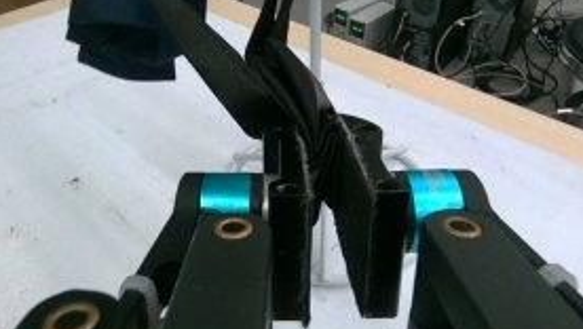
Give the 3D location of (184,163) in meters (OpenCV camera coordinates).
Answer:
(-0.076, -0.001, 0.326)

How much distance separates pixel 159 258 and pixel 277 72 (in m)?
0.073

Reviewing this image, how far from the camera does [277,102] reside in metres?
0.122

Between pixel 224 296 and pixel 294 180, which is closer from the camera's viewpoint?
pixel 224 296

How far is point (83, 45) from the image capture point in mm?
171

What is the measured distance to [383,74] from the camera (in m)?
0.449

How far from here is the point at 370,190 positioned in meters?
0.081

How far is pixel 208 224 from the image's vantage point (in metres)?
0.069

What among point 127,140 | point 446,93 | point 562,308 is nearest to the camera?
point 562,308

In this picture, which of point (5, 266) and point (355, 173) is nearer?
point (355, 173)

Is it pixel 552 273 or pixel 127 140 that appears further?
pixel 127 140

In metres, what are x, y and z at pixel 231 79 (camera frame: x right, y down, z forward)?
(-0.016, -0.023, 0.123)

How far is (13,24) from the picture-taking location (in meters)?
0.535

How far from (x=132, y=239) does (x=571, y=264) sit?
0.250m

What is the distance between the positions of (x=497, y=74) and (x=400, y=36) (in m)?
0.358

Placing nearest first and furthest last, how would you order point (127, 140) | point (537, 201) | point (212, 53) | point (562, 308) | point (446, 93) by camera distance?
point (562, 308)
point (212, 53)
point (537, 201)
point (127, 140)
point (446, 93)

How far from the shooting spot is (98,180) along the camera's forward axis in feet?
1.025

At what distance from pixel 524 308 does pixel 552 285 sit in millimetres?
12

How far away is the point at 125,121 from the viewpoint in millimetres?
364

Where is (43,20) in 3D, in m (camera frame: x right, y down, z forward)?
(-0.294, -0.171, 0.520)

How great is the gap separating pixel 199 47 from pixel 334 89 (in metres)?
0.284

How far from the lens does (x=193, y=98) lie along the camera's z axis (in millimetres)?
388
